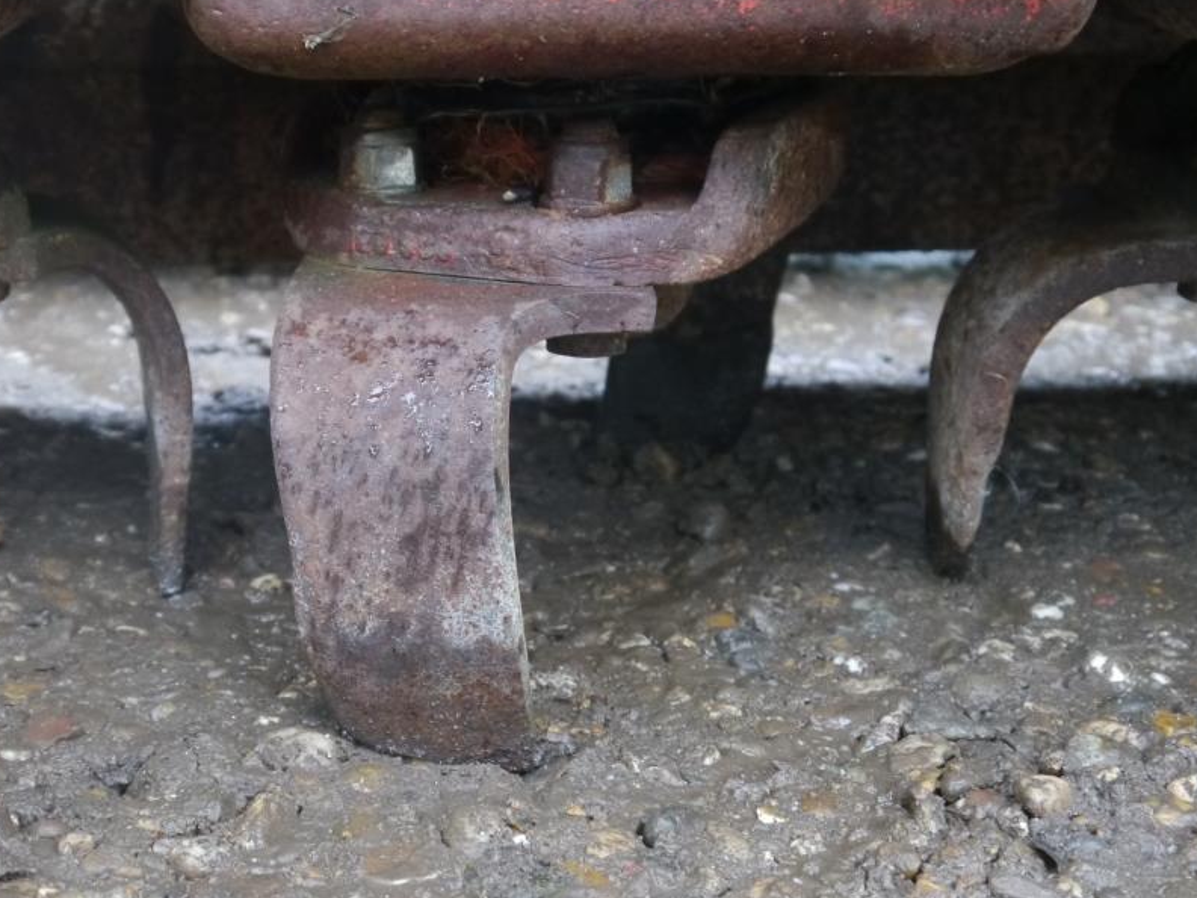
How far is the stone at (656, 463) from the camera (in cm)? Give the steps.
Endpoints: (632, 463), (679, 463)
Real span: about 1.8 cm
Apparent span = 679 - 632 = 47 px
Focal length: about 1960 px
Distance from the camera = focal length * real span / apparent span = 1960 * 1.8 / 47 = 75.1 cm
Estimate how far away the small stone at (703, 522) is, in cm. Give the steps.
Endpoints: (678, 523), (729, 523)
Real span: about 2.0 cm
Apparent span = 729 - 678 = 51 px
Distance from the camera = focal length * real span / apparent span = 1960 * 2.0 / 51 = 76.9 cm
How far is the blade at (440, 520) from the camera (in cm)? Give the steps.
Endpoints: (462, 279), (462, 762)
Real span: about 14.5 cm
Apparent span = 762 - 279 = 483 px
Distance from the camera = focal length * real span / apparent span = 1960 * 14.5 / 483 = 58.8 cm
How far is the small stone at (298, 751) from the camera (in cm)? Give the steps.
Endpoints: (255, 749), (342, 748)
Real span: about 2.6 cm
Apparent span = sqrt((342 - 255)^2 + (749 - 748)^2) = 87 px
Distance from the camera = focal length * real span / apparent span = 1960 * 2.6 / 87 = 58.6 cm
